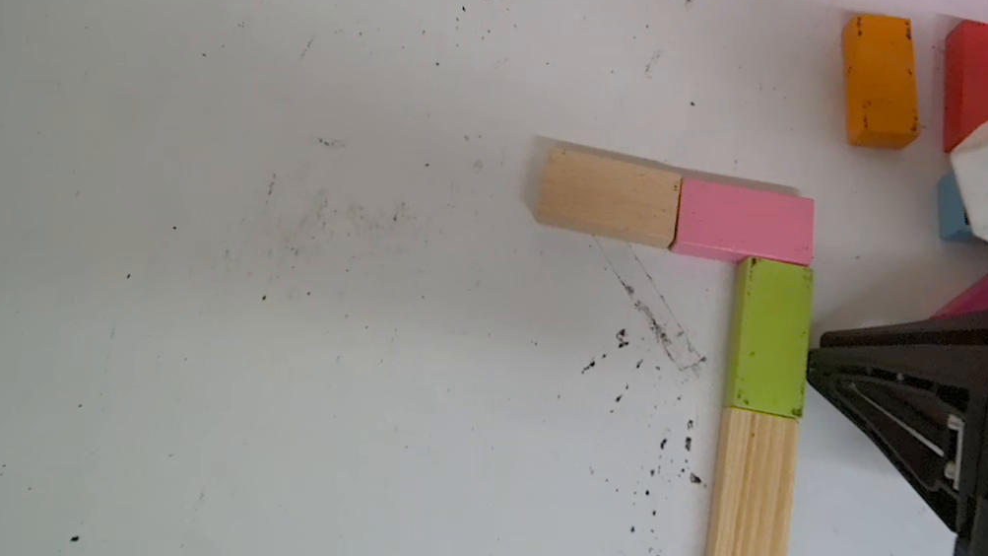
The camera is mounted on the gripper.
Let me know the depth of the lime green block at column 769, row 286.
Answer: 0.277 m.
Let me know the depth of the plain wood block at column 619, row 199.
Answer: 0.280 m.
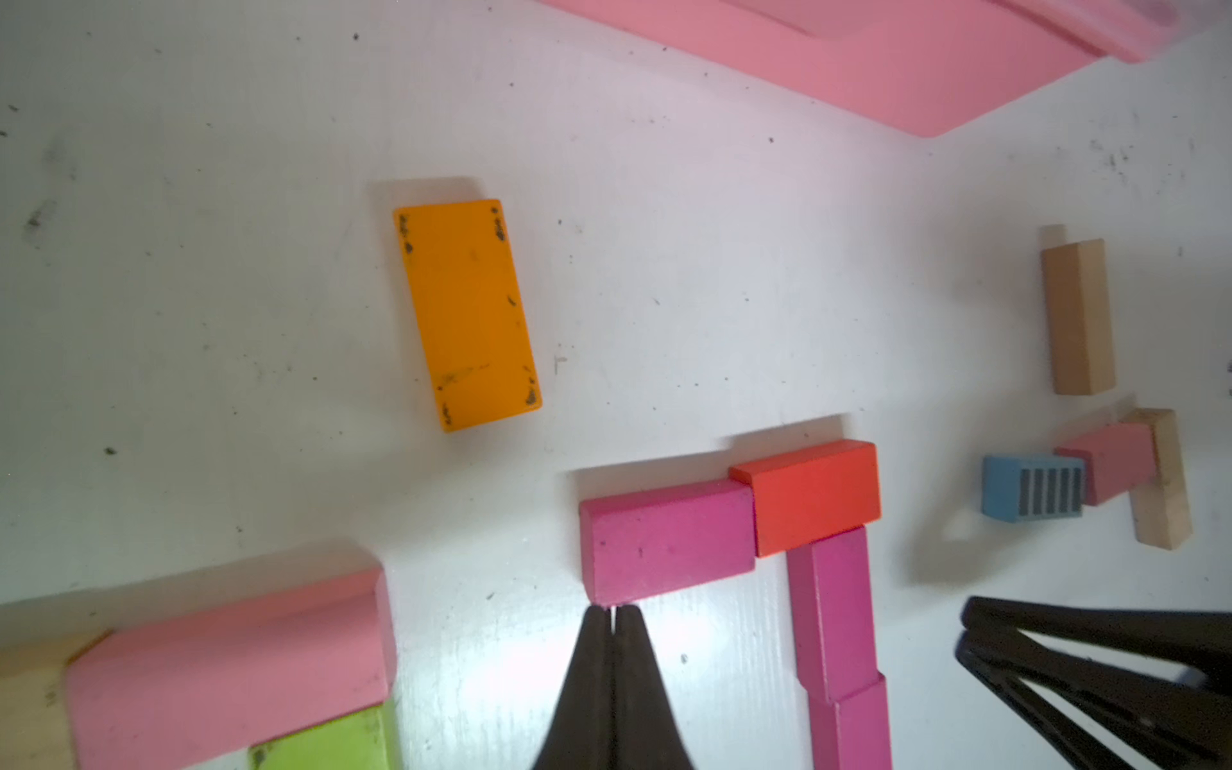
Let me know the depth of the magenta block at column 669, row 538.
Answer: 0.139 m.
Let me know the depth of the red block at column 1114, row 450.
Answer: 0.228 m.
